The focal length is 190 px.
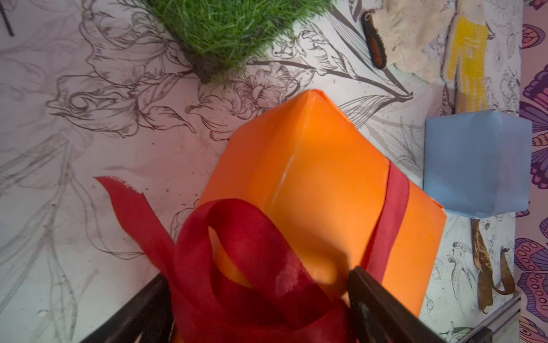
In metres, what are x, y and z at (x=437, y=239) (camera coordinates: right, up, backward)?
(0.120, -0.046, -0.133)

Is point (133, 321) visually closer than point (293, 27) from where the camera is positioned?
Yes

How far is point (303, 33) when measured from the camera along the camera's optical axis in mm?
214

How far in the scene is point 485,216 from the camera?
0.248 metres

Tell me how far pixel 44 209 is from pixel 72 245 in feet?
0.097

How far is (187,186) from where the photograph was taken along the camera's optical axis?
168 millimetres

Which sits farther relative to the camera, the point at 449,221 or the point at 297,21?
the point at 449,221

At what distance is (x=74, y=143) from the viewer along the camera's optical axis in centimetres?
13.7

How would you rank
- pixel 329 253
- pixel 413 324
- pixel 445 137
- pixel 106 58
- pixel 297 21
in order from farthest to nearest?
pixel 445 137
pixel 297 21
pixel 106 58
pixel 329 253
pixel 413 324

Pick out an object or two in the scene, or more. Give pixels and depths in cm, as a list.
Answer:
- blue box (474, 163): 26.3 cm

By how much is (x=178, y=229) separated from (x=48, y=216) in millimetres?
85

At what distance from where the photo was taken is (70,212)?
13.7 cm

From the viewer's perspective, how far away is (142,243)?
154mm

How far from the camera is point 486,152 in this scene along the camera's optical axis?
254 millimetres

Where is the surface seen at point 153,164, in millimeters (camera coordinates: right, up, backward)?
(-92, 3, -157)

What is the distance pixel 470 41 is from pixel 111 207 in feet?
1.949

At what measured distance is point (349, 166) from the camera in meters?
0.097

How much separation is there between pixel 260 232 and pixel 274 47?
0.621 feet
